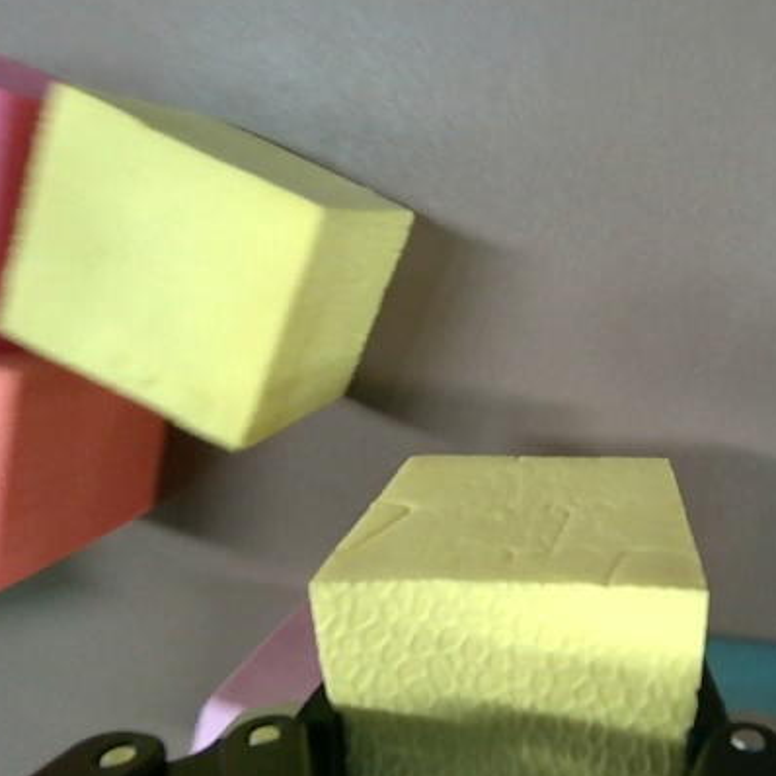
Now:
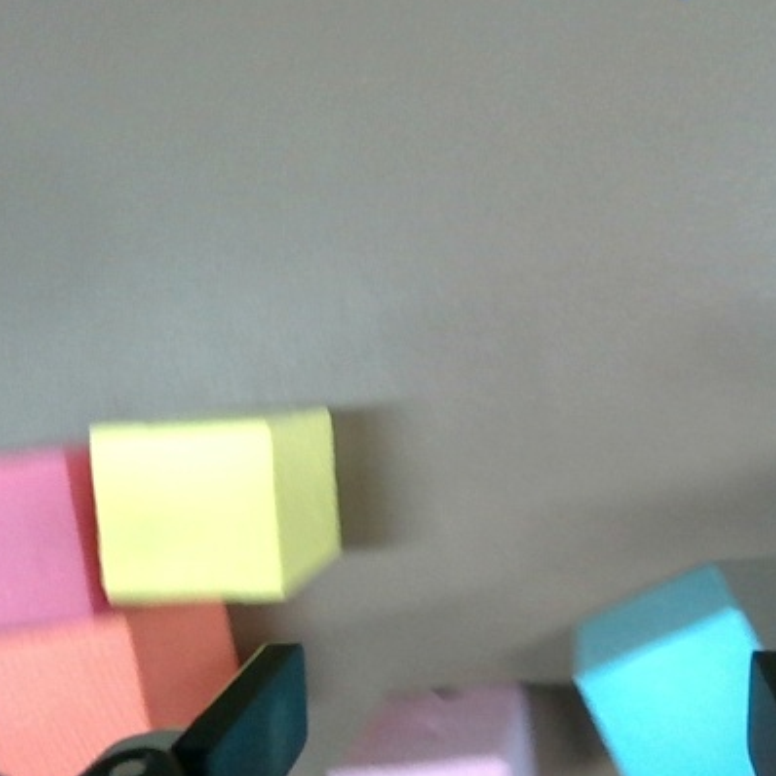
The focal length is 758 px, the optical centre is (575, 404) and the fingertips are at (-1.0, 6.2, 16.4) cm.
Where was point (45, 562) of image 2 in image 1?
out of view
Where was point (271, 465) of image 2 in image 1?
[300, 270]
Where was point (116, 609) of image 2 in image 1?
[8, 345]
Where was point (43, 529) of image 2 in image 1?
out of view
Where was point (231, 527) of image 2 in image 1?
[204, 325]
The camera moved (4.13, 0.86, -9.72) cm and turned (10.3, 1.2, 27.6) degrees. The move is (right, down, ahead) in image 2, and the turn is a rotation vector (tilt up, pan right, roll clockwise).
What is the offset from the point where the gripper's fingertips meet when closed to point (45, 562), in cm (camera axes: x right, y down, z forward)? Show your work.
In image 1: out of view, so can't triangulate
Depth by eye ≈ 25.9 cm
Right of the camera ≈ -18.3 cm
Down from the camera ≈ 5.5 cm
From the fingertips = (right, down, depth) − fingertips = (-18.3, 5.5, 25.9) − (-1.0, 6.2, 16.4) = (-17.3, -0.7, 9.5) cm
Would closing now pinch that exact spot? no
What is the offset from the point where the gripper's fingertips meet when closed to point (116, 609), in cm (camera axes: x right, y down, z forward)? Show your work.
In image 1: (8, 345)
Lens distortion: small
Without the rotation = (8, 345) rotated by (-10.3, -1.2, -27.6) degrees = (35, 765)
Shift in y = 765 − 609 = 156 px
Pixels from centre = 765 − 404 = 361 px
Depth = (focal length × move down − pixels from centre × move ahead) ÷ shift = (758 × 0.86 − 361 × (-9.72)) ÷ 156 = (651.88 − (-3508.92)) ÷ 156 = 4160.8 ÷ 156 = 26.7 cm
Right of the camera ≈ -16.4 cm
Down from the camera ≈ 7.3 cm
From the fingertips = (right, down, depth) − fingertips = (-16.4, 7.3, 26.7) − (-1.0, 6.2, 16.4) = (-15.4, 1.1, 10.3) cm
Would closing now pinch that exact spot? no
